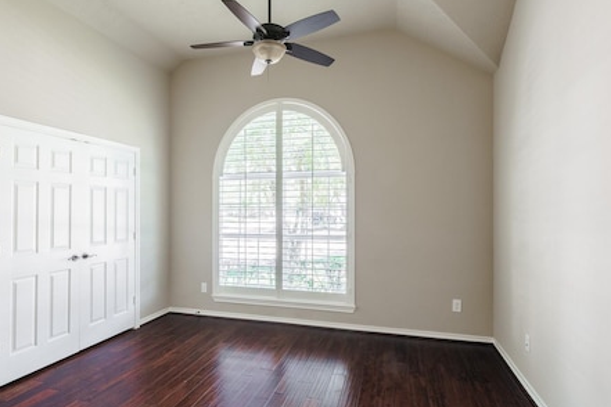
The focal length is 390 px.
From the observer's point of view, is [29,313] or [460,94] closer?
[29,313]

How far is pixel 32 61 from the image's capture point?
9.92 ft

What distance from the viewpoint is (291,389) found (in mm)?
2986

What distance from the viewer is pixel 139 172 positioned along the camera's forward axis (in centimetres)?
442

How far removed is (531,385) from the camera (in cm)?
305

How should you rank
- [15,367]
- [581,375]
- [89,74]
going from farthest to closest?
[89,74] > [15,367] > [581,375]

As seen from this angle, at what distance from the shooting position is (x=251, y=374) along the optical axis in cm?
322

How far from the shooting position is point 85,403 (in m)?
2.60

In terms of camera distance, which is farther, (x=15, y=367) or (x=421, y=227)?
(x=421, y=227)

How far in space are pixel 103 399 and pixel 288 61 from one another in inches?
154

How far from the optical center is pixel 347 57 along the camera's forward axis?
452 cm

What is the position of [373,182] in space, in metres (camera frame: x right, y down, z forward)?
(0.73, -0.24, 4.45)

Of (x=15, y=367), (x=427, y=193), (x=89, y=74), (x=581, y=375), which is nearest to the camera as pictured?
(x=581, y=375)

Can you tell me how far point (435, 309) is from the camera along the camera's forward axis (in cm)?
430

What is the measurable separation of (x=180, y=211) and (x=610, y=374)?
173 inches

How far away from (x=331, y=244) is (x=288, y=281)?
70 cm

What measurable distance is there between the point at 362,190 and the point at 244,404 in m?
2.59

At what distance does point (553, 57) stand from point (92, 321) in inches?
172

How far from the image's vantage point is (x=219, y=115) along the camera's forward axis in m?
4.90

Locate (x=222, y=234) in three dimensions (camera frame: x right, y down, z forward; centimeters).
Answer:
(-109, 40, 491)

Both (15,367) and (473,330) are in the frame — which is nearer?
(15,367)

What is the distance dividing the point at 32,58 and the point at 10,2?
43 cm

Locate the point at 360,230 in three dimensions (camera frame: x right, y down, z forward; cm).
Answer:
(60, 30, 447)
